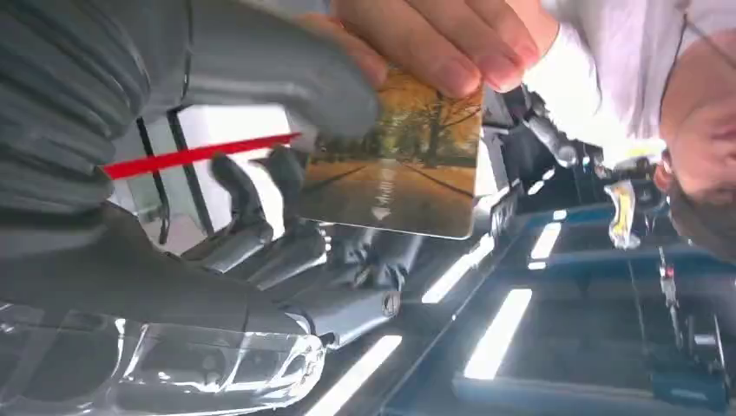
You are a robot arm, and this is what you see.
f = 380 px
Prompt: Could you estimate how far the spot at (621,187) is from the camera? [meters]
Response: Close to 1.39 m.

